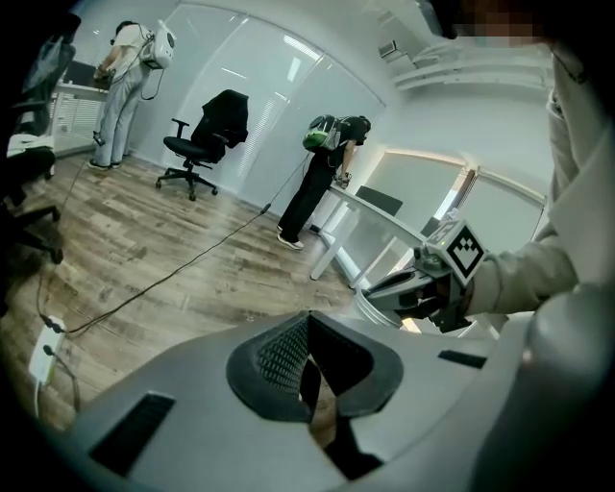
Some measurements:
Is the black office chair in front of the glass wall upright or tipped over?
Upright
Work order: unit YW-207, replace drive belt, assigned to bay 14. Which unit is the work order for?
YW-207
What distance is there between the point at pixel <369, 310> and the person at pixel <322, 178> in feet? Number only.
5
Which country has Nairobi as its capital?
Kenya
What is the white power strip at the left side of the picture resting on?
The white power strip is on the wood-patterned floor.
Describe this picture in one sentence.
A fisheye view from a gripper shows a bright room with a wood-patterned floor, where people wearing backpacks stand working at tables near office chairs and trailing cables.
Estimate depth: the person at pixel <322, 178>. Measure in feet. Number only.
4
Compute the depth of the point at <315, 271> in camera coordinates. Measure in feet. Number only.
4
